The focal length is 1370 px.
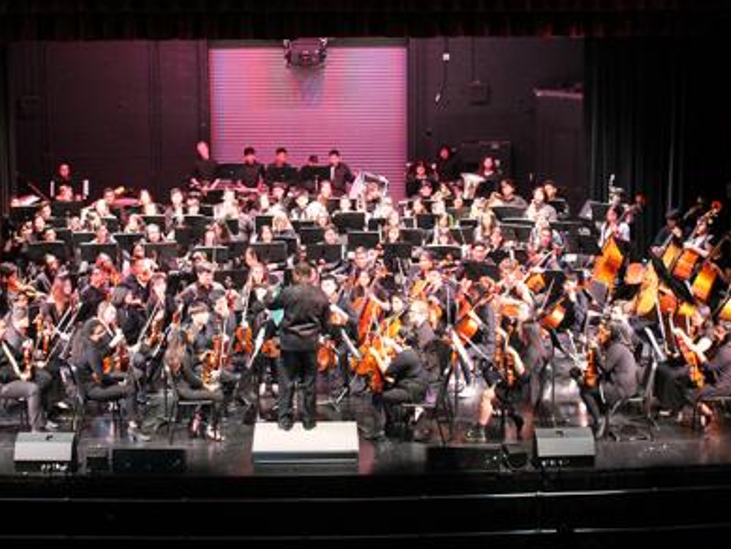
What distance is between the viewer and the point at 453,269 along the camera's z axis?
12957mm

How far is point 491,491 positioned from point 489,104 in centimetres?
1285

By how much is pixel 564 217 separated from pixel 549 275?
4661 mm

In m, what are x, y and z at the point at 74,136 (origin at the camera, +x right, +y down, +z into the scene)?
(-4.67, -2.21, 21.77)

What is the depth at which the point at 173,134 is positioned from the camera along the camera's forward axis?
22.2m

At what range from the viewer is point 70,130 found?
21769 millimetres

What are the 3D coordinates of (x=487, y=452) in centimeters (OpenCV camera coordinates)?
(90, 131, 1016)

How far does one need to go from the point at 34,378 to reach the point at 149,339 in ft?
3.69

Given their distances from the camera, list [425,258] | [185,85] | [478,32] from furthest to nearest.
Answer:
[185,85]
[478,32]
[425,258]

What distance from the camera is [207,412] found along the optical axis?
11.7 metres

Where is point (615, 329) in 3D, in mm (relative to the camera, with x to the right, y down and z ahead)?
(2024, 448, 11176)

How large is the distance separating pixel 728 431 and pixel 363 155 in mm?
12020

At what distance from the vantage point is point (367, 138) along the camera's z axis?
74.3 feet

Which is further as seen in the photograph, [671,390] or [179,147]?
[179,147]

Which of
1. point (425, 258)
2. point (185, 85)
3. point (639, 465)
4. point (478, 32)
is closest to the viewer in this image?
point (639, 465)

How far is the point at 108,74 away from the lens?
859 inches

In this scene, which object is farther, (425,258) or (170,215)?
(170,215)

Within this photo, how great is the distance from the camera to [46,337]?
38.7ft

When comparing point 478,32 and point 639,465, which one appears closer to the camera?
point 639,465

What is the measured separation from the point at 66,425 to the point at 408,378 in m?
3.01

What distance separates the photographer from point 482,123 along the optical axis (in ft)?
72.9

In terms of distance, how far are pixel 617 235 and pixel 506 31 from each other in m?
2.52

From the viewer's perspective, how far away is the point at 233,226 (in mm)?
15421
